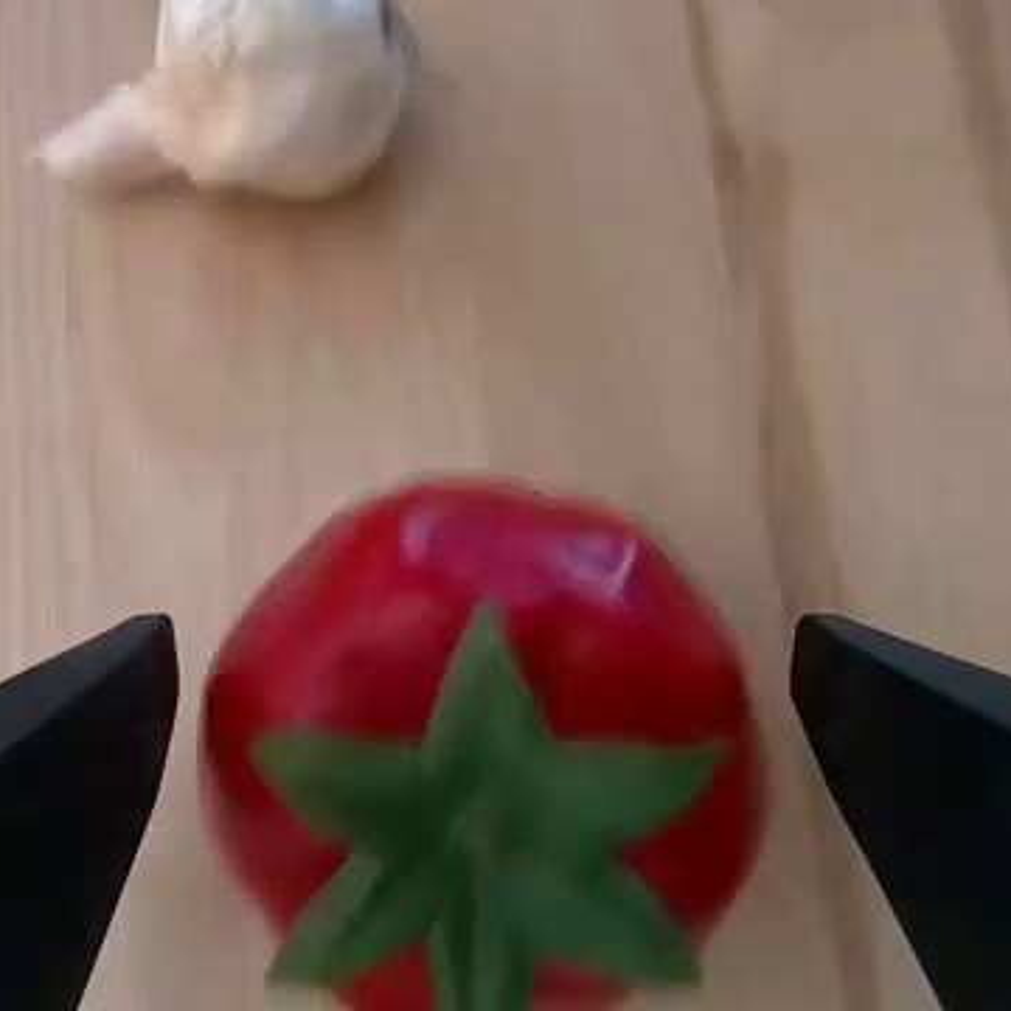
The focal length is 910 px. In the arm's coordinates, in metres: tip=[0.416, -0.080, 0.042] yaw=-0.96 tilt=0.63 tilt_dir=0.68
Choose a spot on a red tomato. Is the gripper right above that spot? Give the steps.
Red tomato: pixel (478, 737)
Spot straight below the gripper: (490, 673)
Offset right in the image ≈ -0.003 m
Offset up in the image ≈ -0.009 m
Image right, in the arm's axes = (cos(yaw), sin(yaw)) = (cos(-0.96), sin(-0.96)) = (0.574, -0.819)
Image up, in the arm's axes = (-sin(yaw), cos(yaw)) = (0.819, 0.574)
Move = offset right · image right + offset up · image up = -0.003 · (0.574, -0.819) + (-0.009) · (0.819, 0.574) = (-0.009, -0.003) m
Target = tip + move = (0.416, -0.080) + (-0.009, -0.003) = (0.407, -0.083) m
Distance to move = √((-0.009)² + (-0.003)²) = 0.009 m
Lined up (within 0.02 m)? 0.009 < 0.02, so yes
